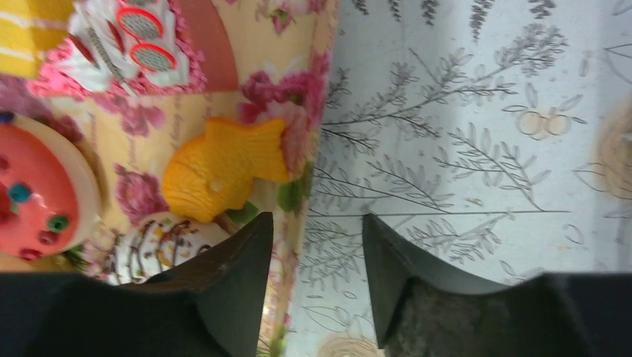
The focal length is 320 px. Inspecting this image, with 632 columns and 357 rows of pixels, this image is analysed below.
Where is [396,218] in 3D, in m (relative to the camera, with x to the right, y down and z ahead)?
(0.036, 0.017, 0.150)

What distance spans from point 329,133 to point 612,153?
11.3 cm

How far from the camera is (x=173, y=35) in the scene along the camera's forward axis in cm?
10.0

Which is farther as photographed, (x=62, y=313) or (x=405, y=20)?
(x=405, y=20)

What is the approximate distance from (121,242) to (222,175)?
55 millimetres

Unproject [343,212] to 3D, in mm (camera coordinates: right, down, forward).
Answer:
(12, 14, 153)

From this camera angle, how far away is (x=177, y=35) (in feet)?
0.327

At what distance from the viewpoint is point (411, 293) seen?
0.080m

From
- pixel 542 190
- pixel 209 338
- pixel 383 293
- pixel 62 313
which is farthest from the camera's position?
pixel 542 190

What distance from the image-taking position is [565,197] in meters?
0.134

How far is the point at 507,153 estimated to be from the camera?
13.3 centimetres

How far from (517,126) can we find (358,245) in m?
0.086

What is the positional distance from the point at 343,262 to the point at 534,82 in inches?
4.46

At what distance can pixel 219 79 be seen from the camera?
0.398ft

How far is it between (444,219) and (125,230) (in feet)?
0.535

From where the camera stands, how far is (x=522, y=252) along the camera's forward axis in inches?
5.70

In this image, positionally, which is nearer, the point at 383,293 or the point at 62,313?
the point at 62,313

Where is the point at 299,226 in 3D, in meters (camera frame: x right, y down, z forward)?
(-0.008, 0.019, 0.142)

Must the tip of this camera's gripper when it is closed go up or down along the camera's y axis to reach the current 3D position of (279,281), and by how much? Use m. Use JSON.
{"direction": "down", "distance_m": 0.033}

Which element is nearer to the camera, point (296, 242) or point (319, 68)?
point (319, 68)

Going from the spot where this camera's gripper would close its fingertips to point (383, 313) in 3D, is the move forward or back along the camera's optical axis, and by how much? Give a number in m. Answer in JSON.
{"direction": "back", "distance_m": 0.036}

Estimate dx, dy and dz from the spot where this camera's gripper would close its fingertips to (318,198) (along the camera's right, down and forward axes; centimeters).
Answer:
(0.1, -1.0, 0.4)

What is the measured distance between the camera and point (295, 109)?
0.452ft

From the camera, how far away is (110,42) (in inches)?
4.07

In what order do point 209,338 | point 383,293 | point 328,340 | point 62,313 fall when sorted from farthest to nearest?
point 328,340, point 383,293, point 209,338, point 62,313

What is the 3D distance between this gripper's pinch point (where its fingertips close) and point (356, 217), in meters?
0.019

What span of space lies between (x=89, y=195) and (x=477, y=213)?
0.592 ft
